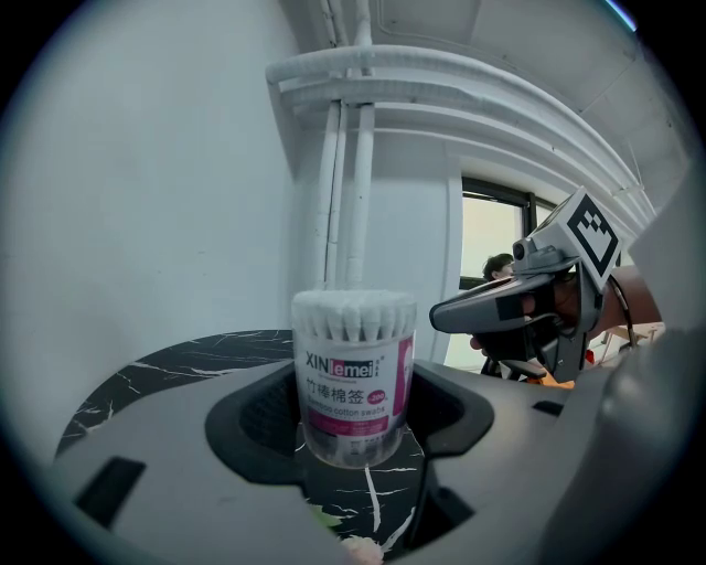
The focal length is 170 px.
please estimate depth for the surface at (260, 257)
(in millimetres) 839
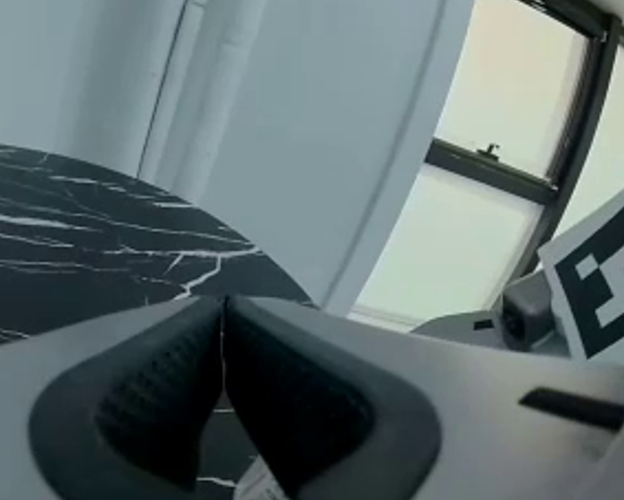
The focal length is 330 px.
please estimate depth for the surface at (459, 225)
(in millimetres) 1643
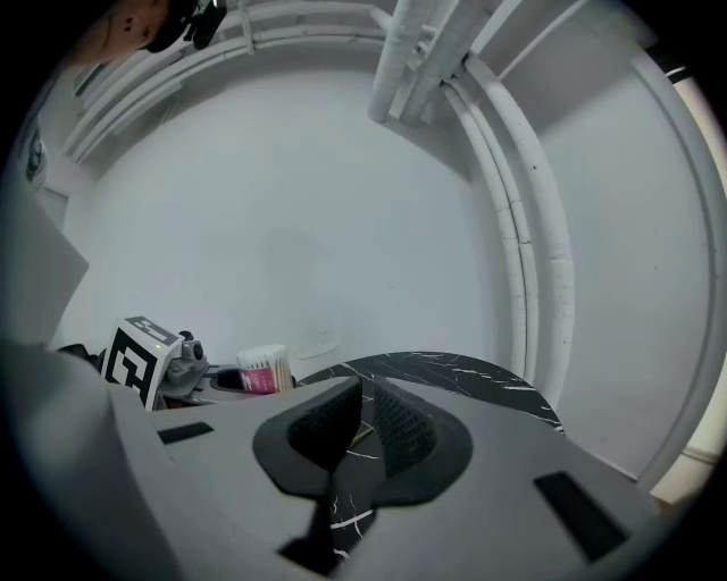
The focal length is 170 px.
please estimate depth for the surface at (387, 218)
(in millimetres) 799
